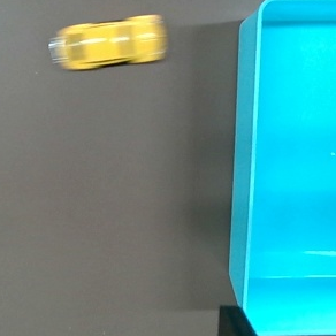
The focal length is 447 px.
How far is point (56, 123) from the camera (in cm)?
50.0
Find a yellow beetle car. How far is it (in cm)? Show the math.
Location: (108, 45)
Endpoints: (49, 50), (166, 36)
Size in the image = √((166 − 49)² + (50 − 36)²) = 118 px
Real size ≈ 12.7 cm
Distance from the camera = focal length × real size ÷ size in the image = 447 × 12.7 ÷ 118 = 48.1 cm
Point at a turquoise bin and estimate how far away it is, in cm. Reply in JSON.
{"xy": [248, 175], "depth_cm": 42.5}
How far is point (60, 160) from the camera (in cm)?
50.8
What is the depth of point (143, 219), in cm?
52.1
